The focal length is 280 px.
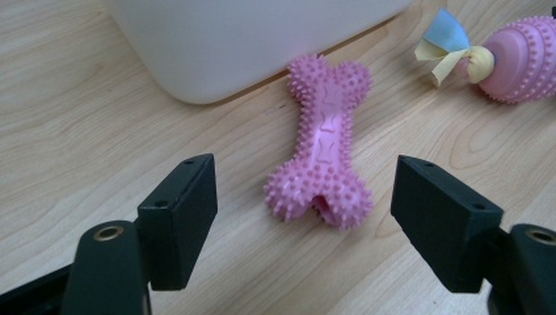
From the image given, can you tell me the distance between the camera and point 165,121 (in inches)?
7.69

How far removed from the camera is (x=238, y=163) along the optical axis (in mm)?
183

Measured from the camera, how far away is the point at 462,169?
188mm

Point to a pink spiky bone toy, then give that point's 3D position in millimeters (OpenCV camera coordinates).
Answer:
(323, 148), at (26, -5, 159)

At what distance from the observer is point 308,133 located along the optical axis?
16.4 cm

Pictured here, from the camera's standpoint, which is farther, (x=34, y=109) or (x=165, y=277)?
(x=34, y=109)

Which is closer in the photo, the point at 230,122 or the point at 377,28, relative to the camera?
the point at 230,122

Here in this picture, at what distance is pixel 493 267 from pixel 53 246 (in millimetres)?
194

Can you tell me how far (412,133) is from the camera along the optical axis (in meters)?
0.201

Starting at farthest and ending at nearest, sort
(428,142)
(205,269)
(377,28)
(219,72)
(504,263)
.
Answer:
(377,28) → (428,142) → (219,72) → (205,269) → (504,263)

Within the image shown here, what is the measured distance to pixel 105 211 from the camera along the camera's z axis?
0.163m

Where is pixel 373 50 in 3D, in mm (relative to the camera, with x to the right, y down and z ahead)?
(82, -91, 242)

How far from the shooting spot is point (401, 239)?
16.4 centimetres

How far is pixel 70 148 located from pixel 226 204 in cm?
10.9

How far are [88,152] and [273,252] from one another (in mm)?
133

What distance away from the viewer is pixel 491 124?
20.8 centimetres

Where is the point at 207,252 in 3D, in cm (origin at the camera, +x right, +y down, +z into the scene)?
(-3.8, 5.3, 15.6)

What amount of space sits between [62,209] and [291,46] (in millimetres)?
174
